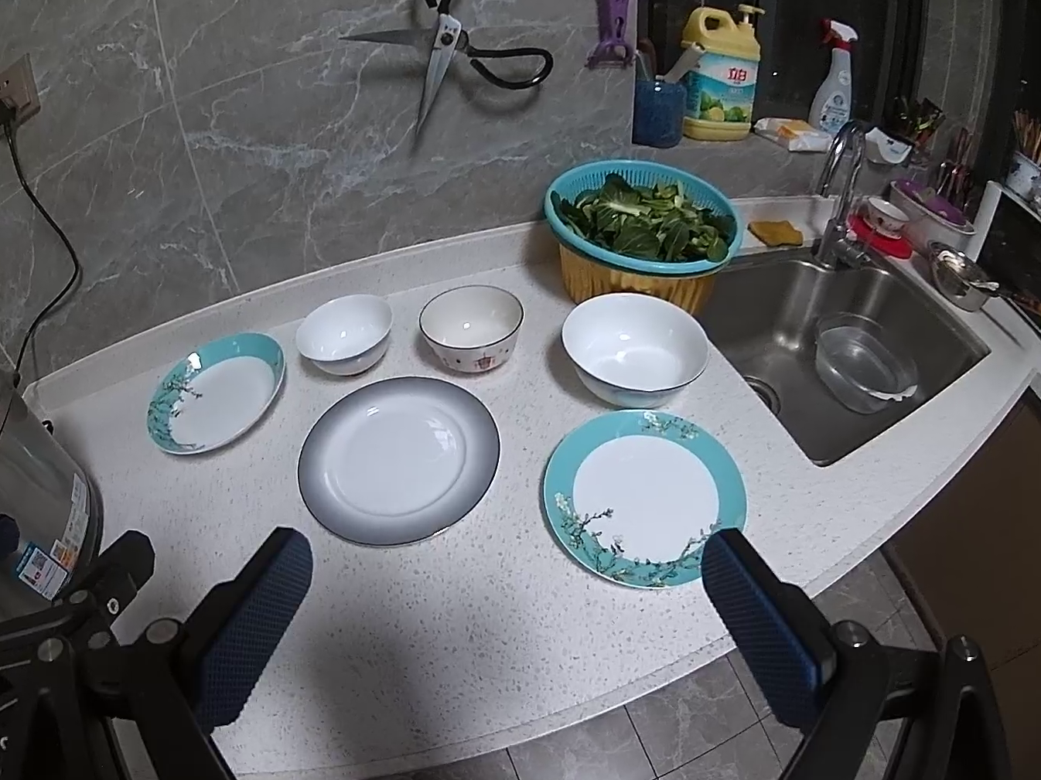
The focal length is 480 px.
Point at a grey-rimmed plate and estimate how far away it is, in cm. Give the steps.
Position in the image: (397, 461)
Opposite edges: (308, 510), (488, 411)
Span in the image = √((488 − 308)² + (510 − 411)²) = 205 px
True span ≈ 21.0 cm
Depth = focal length × true span / span in the image = 480 × 21.0 / 205 = 49.2 cm
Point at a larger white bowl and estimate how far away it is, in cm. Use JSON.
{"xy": [633, 346], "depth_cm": 57.1}
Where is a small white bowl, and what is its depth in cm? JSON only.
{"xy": [343, 333], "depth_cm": 57.6}
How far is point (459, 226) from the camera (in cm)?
65.1
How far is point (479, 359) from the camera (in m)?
0.51
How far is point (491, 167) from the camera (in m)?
0.60
